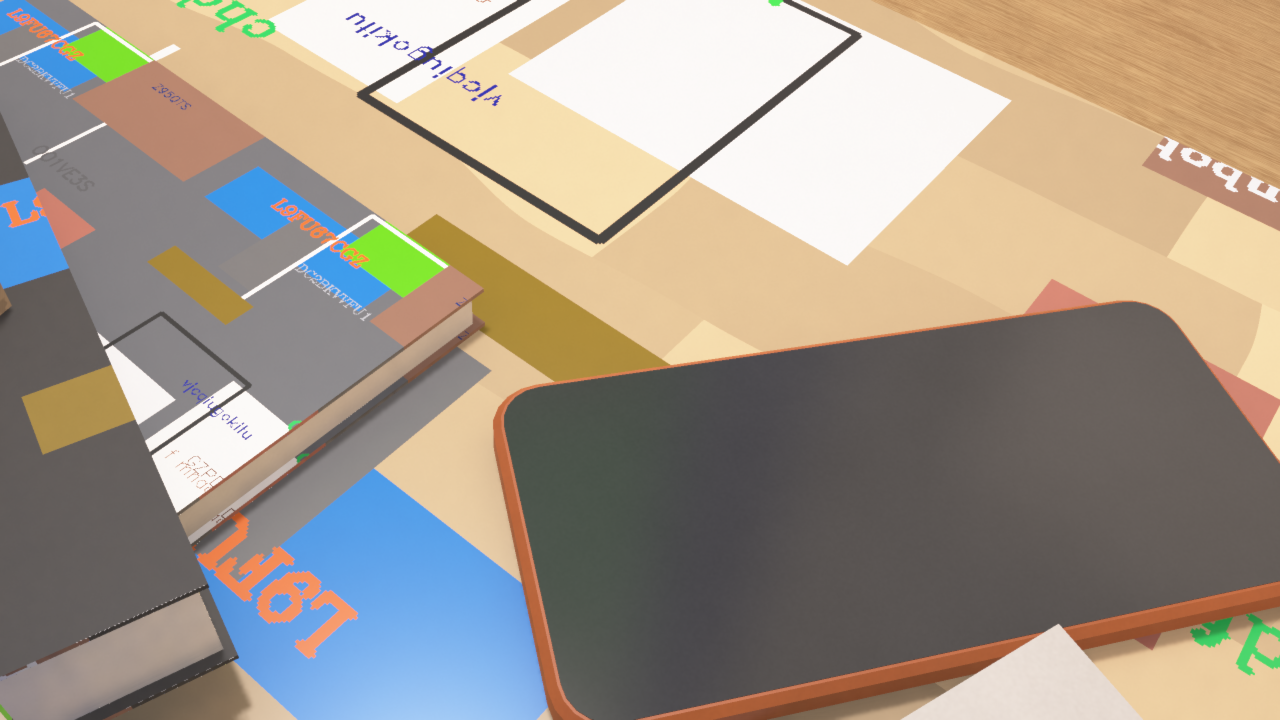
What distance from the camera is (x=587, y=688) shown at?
0.175 meters

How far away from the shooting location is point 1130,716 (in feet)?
0.497

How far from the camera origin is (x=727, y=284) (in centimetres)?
24.7

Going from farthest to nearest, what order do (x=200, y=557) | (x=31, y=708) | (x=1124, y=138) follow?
(x=1124, y=138)
(x=200, y=557)
(x=31, y=708)

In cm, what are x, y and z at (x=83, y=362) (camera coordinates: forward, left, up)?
(17.7, 8.7, 0.0)

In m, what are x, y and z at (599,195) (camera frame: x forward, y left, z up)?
(0.263, 0.009, 0.038)

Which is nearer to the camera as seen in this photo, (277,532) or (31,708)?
(31,708)

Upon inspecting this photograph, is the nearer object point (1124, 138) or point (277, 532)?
point (277, 532)

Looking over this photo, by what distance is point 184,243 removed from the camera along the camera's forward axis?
22.7 cm

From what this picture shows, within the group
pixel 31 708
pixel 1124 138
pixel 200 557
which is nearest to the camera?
pixel 31 708

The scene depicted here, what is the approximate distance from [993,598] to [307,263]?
144 millimetres

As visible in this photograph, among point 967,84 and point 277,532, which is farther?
point 967,84

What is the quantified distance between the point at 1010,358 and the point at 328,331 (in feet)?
0.443

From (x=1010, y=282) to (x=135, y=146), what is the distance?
0.641ft

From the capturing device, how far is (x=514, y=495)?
0.649 feet

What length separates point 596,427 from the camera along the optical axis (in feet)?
0.684

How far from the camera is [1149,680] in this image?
19.3cm

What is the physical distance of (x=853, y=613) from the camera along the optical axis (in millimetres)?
187

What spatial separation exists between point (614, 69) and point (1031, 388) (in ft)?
0.452

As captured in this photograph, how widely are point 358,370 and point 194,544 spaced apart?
1.63 inches

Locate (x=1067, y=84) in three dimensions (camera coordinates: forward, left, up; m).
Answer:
(1.398, -0.530, 0.342)

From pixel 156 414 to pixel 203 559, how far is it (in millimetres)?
27

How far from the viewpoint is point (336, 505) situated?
203 mm
